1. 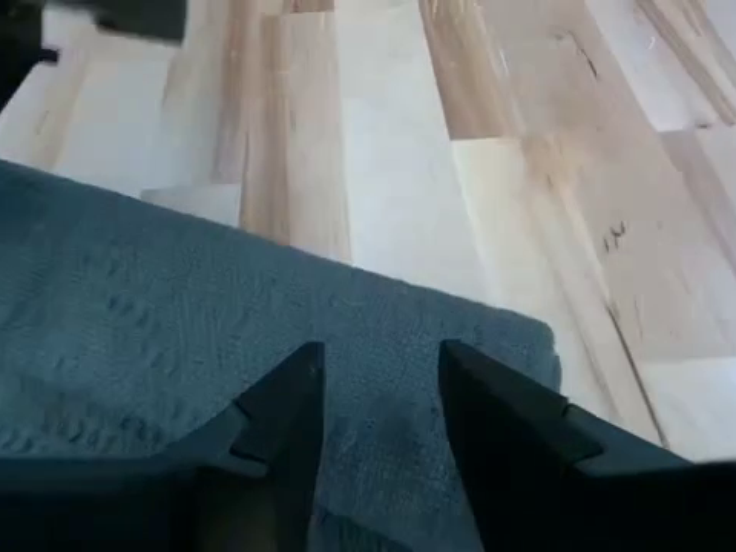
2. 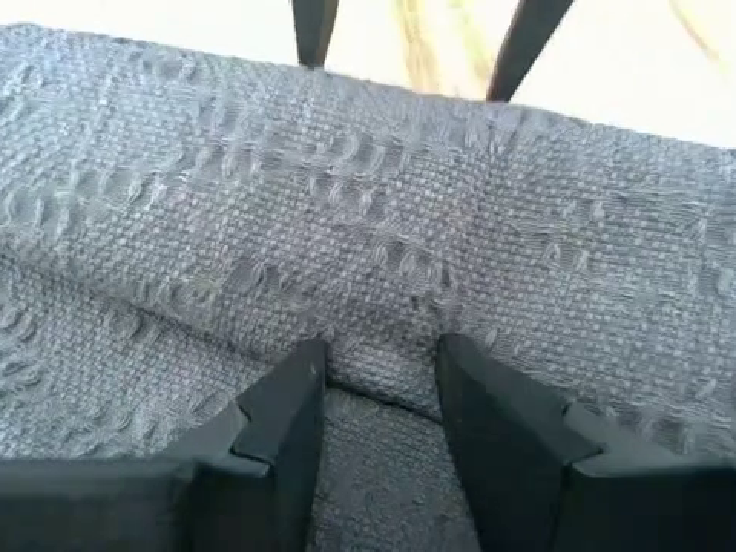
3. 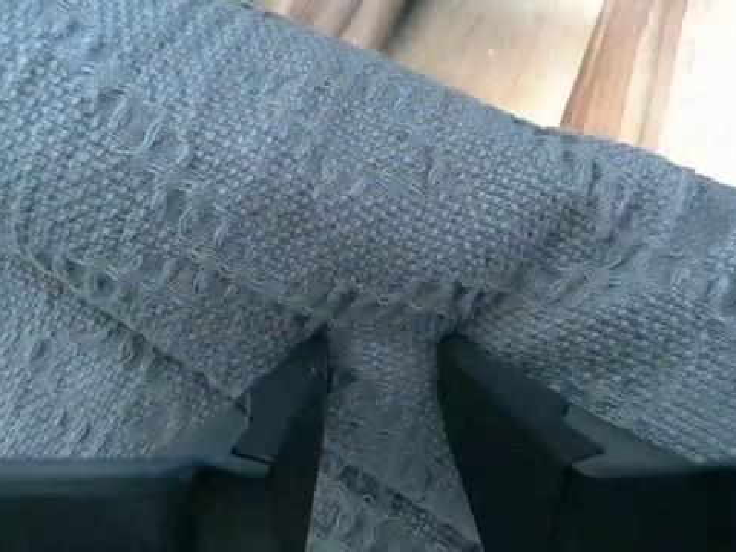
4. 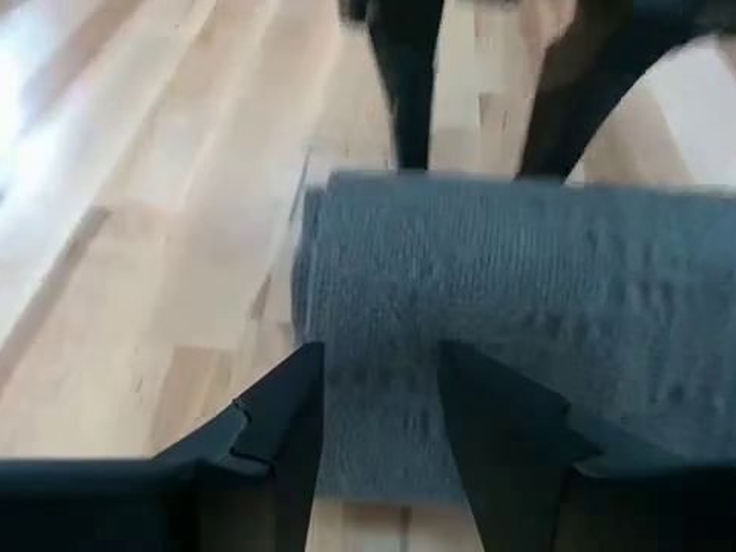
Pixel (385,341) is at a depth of 4.0 inches.
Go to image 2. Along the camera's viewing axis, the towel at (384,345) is 4.1 inches out.
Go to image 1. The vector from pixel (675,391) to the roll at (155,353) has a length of 6.3 inches.
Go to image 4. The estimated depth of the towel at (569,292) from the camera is 3.9 inches.
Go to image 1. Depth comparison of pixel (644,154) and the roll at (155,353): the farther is pixel (644,154).
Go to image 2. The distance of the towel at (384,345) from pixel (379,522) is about 1.3 inches.
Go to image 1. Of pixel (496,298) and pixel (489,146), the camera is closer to pixel (496,298).
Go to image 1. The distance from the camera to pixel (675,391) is 6.3 inches.
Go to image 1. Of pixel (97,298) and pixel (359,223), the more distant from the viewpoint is pixel (359,223).
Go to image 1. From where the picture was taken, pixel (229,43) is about 10.3 inches away.
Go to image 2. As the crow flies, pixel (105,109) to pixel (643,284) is 5.0 inches.
